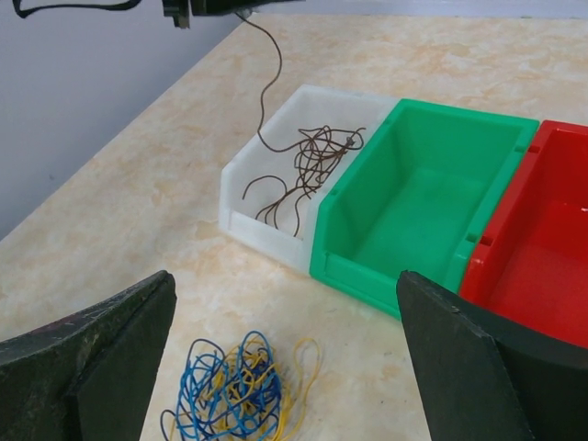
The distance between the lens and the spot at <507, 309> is 299 mm.
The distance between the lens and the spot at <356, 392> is 301 mm.
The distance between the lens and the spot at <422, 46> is 552 mm.
